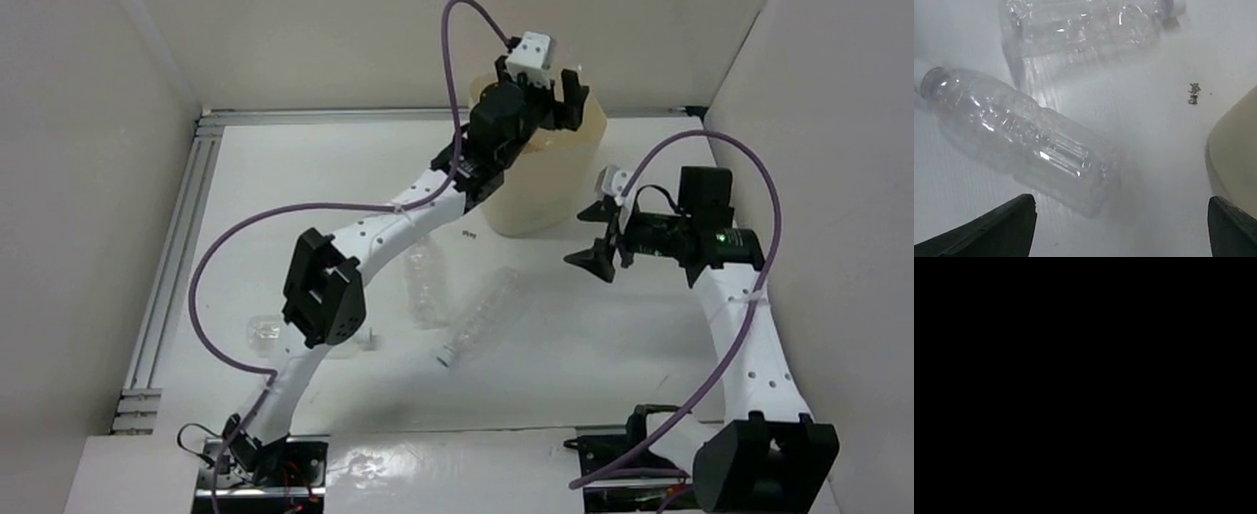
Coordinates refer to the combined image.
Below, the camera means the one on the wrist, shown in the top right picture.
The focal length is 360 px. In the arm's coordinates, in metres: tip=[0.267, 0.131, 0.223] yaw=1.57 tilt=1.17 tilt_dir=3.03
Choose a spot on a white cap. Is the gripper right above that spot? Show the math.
White cap: pixel (915, 74)
Spot straight below the gripper: (1070, 235)
Gap right in the picture: about -0.161 m
Gap up in the picture: about 0.152 m
Picture right, in the arm's axes = (cos(yaw), sin(yaw)) = (cos(1.57), sin(1.57)) = (0.001, 1.000)
Picture up, in the arm's axes = (-sin(yaw), cos(yaw)) = (-1.000, 0.001)
Move = gap right * picture right + gap up * picture up = -0.161 * (0.001, 1.000) + 0.152 * (-1.000, 0.001) = (-0.152, -0.161) m
Goal = tip + move = (0.267, 0.131) + (-0.152, -0.161) = (0.115, -0.030) m
Distance to move = sqrt((-0.152)^2 + (-0.161)^2) = 0.221 m
Lined up (within 0.02 m)? 0.221 >= 0.02, so no
